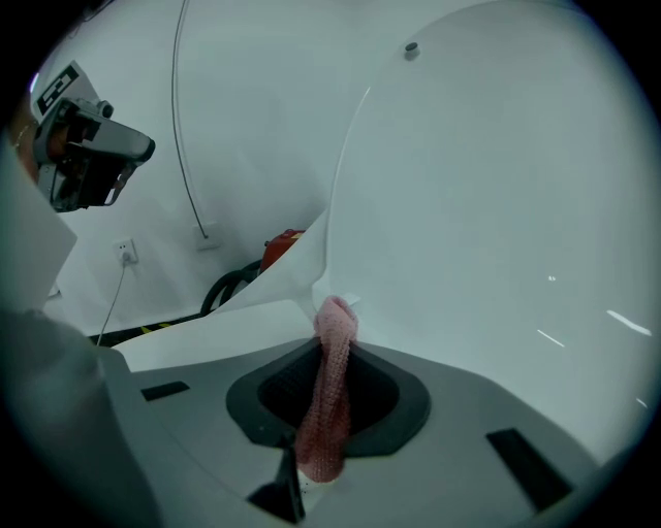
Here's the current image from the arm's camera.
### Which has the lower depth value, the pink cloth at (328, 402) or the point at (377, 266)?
The pink cloth at (328, 402).

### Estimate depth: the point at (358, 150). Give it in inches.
5.5 inches.

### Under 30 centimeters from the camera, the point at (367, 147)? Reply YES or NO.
YES.

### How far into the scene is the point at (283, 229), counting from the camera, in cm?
67.1 centimeters.

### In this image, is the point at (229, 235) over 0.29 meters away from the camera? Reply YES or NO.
YES.

